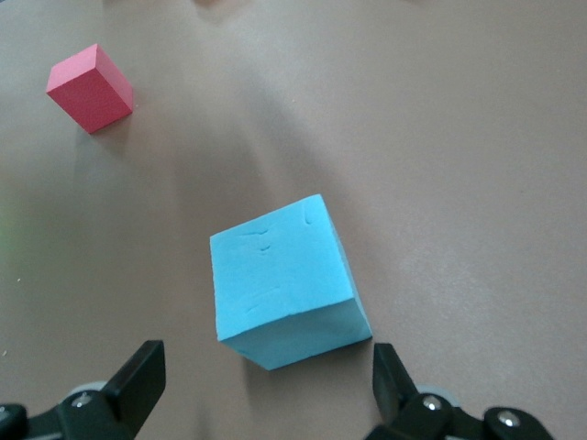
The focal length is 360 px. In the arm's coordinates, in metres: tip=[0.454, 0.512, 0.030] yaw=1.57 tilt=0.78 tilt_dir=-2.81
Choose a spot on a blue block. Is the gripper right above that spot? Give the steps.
Blue block: pixel (288, 302)
Going straight down, the gripper lands at: (300, 370)
Error right in the image ≈ 0.013 m, after correcting for the viewing angle (in raw pixels, the point is left of the landing spot)
Error up in the image ≈ 0.016 m
Image right, in the arm's axes = (cos(yaw), sin(yaw)) = (cos(1.57), sin(1.57)) = (0.001, 1.000)
Image up, in the arm's axes = (-sin(yaw), cos(yaw)) = (-1.000, 0.001)
Move = error right · image right + error up · image up = 0.013 · (0.001, 1.000) + 0.016 · (-1.000, 0.001) = (-0.016, 0.013) m
New position = tip + move = (0.454, 0.512) + (-0.016, 0.013) = (0.438, 0.525) m
Distance to move = √((-0.016)² + 0.013²) = 0.021 m
Lined up (within 0.02 m)? 0.021 ≥ 0.02, so no
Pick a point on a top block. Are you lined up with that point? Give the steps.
Top block: pixel (86, 84)
Going straight down, the gripper lands at: (300, 370)
Error right in the image ≈ -0.216 m
Error up in the image ≈ 0.295 m
Image right, in the arm's axes = (cos(yaw), sin(yaw)) = (cos(1.57), sin(1.57)) = (0.001, 1.000)
Image up, in the arm's axes = (-sin(yaw), cos(yaw)) = (-1.000, 0.001)
Move = error right · image right + error up · image up = -0.216 · (0.001, 1.000) + 0.295 · (-1.000, 0.001) = (-0.295, -0.216) m
New position = tip + move = (0.454, 0.512) + (-0.295, -0.216) = (0.159, 0.296) m
Distance to move = √((-0.295)² + (-0.216)²) = 0.366 m
Lined up (within 0.02 m)? 0.366 ≥ 0.02, so no
